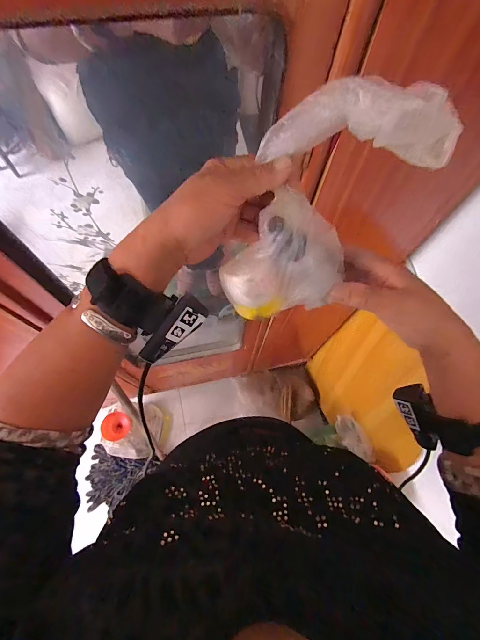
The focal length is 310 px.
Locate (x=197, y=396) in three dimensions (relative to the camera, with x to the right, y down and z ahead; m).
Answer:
(-0.245, 0.443, 1.806)

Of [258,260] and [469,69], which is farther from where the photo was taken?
[469,69]

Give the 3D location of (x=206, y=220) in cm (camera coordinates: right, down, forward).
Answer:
(-2.7, -8.0, 25.0)

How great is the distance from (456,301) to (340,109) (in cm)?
68.6

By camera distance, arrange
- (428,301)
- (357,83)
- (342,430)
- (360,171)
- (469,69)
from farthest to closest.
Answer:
(342,430) > (360,171) > (469,69) > (428,301) > (357,83)

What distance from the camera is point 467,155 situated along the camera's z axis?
1.596ft

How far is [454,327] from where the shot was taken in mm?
284

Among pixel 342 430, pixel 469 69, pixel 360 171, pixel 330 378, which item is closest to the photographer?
pixel 469 69

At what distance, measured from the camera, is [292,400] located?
1.688 m

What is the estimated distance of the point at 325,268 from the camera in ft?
0.939

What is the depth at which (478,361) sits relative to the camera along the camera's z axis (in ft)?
0.943

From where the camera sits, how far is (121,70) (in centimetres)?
65.4

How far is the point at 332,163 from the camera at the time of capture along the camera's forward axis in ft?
1.422

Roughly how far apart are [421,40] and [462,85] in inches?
3.87

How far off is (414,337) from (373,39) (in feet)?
0.962

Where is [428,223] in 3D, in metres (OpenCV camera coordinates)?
(0.383, -0.196, 0.633)

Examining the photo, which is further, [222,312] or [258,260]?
[222,312]

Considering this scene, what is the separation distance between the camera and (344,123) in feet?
0.740

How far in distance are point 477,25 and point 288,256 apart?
0.321m

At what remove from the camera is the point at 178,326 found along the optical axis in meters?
0.280

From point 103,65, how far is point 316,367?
1452 millimetres

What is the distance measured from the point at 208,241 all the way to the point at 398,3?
0.919 feet

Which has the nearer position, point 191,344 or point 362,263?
point 362,263
